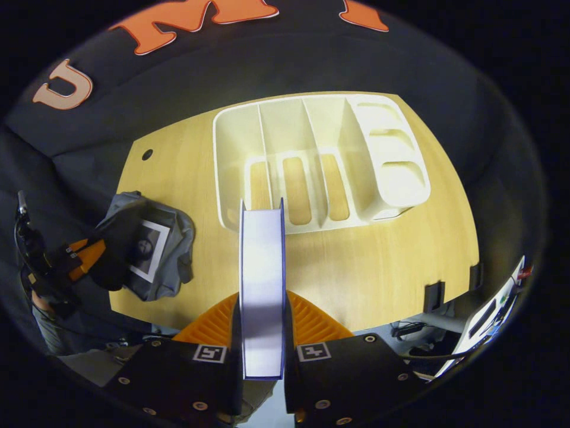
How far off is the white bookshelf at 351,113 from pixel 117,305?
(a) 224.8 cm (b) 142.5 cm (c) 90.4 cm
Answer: c
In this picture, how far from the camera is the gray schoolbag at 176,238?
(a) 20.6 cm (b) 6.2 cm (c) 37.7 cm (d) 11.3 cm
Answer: c
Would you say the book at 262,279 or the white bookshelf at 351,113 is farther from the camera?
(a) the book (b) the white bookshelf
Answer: b
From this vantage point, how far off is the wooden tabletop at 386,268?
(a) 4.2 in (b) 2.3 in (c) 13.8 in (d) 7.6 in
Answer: c
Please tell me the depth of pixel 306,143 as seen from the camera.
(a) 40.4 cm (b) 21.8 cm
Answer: a
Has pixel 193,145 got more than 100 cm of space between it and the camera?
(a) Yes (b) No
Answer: b
